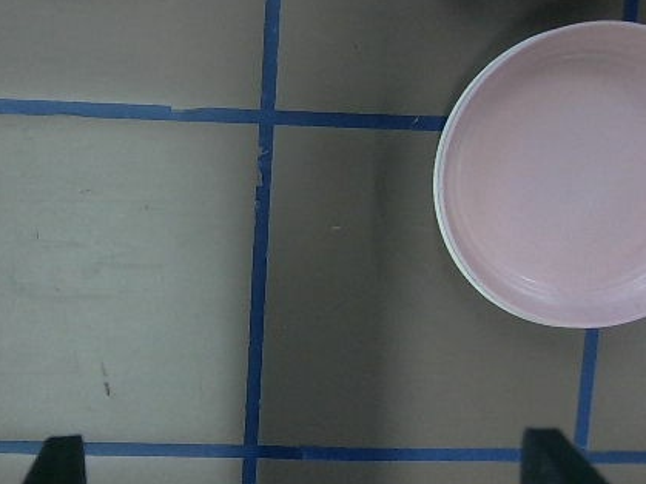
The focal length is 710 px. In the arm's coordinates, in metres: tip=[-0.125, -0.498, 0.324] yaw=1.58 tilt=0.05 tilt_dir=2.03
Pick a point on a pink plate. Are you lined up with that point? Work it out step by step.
Pink plate: at (583, 167)
Going straight down, the gripper lands at: (243, 232)
Offset right in the image ≈ 0.234 m
Offset up in the image ≈ 0.039 m
Image right, in the arm's axes = (cos(yaw), sin(yaw)) = (cos(1.58), sin(1.58)) = (-0.009, 1.000)
Image up, in the arm's axes = (-sin(yaw), cos(yaw)) = (-1.000, -0.009)
Move = offset right × image right + offset up × image up = 0.234 × (-0.009, 1.000) + 0.039 × (-1.000, -0.009) = (-0.041, 0.234) m
Target = tip + move = (-0.125, -0.498) + (-0.041, 0.234) = (-0.166, -0.264) m
Length of the move = √((-0.041)² + 0.234²) = 0.238 m
Lined up (within 0.02 m)? 0.238 ≥ 0.02, so no
